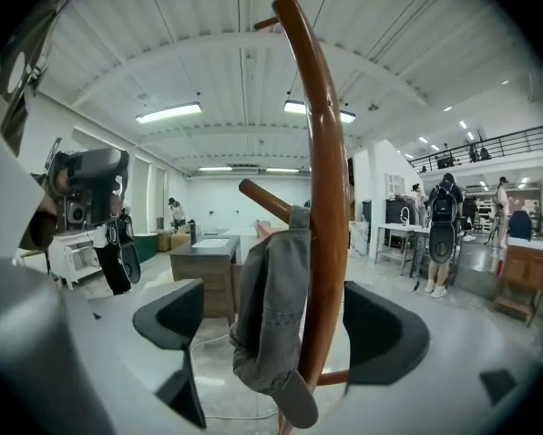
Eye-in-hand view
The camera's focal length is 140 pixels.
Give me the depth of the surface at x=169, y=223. 4.11 m
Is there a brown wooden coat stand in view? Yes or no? yes
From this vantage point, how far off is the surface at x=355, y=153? 3.35 m
